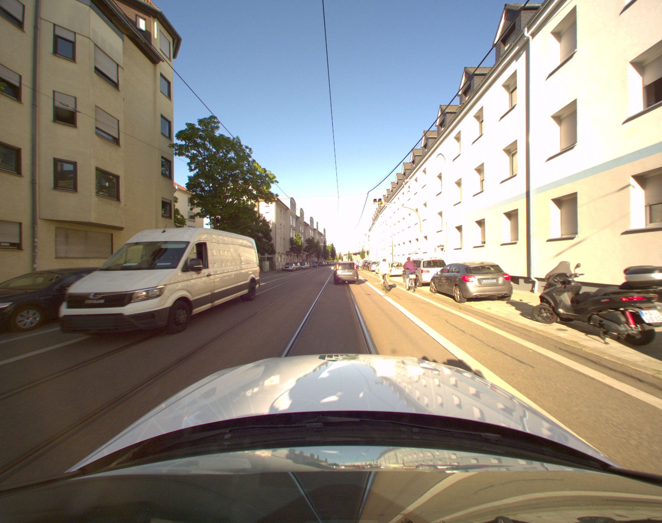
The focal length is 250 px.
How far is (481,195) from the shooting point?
45.9ft

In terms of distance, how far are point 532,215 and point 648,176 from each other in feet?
11.4

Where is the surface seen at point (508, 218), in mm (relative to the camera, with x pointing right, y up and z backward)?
(8441, 2009, -12060)

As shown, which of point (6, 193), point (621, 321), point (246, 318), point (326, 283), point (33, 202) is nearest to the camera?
point (621, 321)

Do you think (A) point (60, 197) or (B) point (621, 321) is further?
(A) point (60, 197)

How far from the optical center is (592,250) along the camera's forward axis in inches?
310

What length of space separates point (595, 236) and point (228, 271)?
38.0 feet

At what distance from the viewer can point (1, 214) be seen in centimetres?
860

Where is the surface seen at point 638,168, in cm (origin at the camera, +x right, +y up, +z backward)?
(810, 241, -663)

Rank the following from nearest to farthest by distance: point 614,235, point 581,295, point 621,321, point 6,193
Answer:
point 621,321 < point 581,295 < point 614,235 < point 6,193

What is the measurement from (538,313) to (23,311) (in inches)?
494

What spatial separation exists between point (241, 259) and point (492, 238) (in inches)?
488

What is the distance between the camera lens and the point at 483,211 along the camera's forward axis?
540 inches

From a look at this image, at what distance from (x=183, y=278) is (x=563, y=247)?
1211 centimetres

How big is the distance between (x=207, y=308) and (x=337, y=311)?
11.7 ft

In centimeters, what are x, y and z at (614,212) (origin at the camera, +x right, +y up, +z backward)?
(813, 137, -723)

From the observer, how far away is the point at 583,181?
813 centimetres

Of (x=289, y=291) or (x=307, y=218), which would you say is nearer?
(x=289, y=291)

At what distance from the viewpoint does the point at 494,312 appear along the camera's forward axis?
283 inches

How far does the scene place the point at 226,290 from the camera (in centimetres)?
769

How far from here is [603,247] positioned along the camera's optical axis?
24.8ft

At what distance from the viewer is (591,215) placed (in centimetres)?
790
